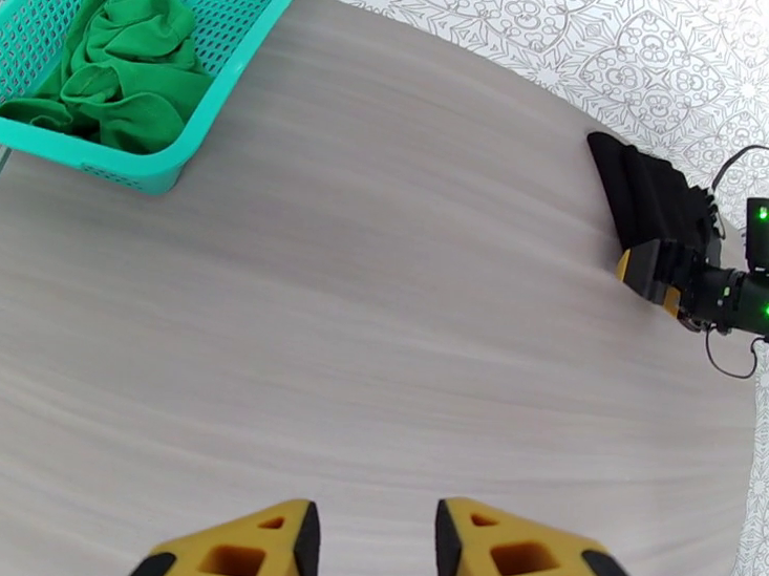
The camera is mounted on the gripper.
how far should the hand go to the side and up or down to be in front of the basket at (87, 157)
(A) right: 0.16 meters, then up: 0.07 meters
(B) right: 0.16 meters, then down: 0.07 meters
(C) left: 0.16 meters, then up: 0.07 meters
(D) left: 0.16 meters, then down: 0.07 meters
C
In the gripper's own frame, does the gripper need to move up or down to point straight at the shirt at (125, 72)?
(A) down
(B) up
B
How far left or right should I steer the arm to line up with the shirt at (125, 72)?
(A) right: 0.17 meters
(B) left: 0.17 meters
B
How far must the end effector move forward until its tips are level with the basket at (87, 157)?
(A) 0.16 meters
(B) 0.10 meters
A
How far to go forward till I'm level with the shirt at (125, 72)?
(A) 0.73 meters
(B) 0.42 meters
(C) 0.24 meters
C
